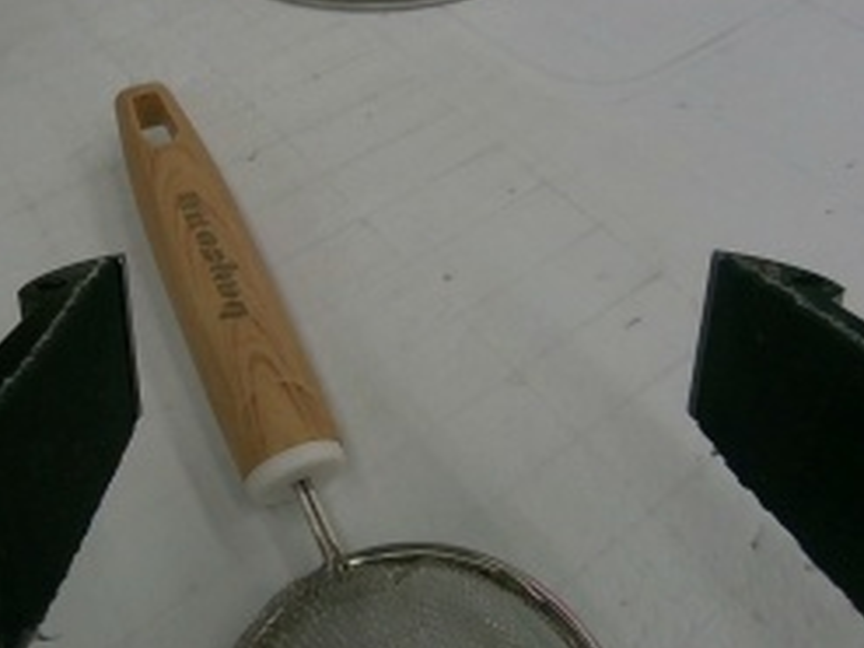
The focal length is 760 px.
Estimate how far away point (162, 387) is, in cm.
17.4
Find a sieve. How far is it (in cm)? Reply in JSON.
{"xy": [411, 614], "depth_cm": 13.9}
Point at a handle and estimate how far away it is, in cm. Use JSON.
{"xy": [257, 369], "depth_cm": 15.3}
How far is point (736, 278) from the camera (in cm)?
9.1
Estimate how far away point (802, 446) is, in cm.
8.1
